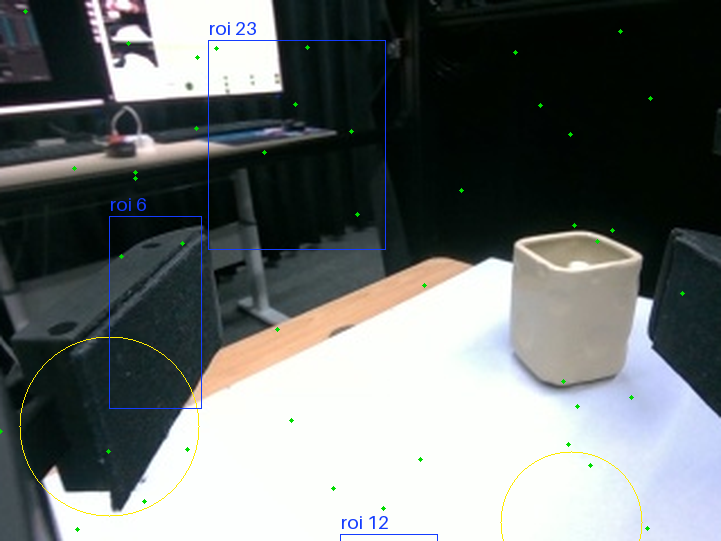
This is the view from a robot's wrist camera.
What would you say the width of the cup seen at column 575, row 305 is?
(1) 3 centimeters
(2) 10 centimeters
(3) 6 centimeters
2
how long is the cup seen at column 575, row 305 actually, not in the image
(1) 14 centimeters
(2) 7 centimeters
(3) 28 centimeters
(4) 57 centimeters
1
